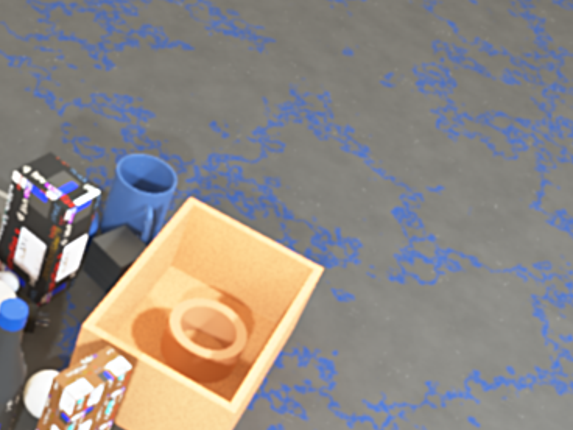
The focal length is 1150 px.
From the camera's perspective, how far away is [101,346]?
51.20 inches

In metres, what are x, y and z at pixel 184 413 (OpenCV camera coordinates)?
(-0.117, 0.228, 1.307)

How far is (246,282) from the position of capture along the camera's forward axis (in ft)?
5.12

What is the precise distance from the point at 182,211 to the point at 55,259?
0.626ft

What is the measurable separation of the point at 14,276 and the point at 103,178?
29.0 centimetres

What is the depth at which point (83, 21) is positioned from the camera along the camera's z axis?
78.24 inches

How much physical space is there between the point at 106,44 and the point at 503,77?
0.82m

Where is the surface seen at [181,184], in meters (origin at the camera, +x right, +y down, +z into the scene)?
(-0.160, -0.046, 1.741)

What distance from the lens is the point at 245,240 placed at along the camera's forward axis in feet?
5.00

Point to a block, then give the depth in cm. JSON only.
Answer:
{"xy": [112, 257], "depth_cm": 148.4}

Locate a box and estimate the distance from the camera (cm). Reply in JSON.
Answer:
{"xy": [45, 228], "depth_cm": 138.6}

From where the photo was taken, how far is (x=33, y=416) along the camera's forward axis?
1.33 meters

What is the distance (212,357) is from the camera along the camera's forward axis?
142.4cm

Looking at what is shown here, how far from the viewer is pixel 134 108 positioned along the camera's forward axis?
1.85 m

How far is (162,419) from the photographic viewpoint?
4.352ft
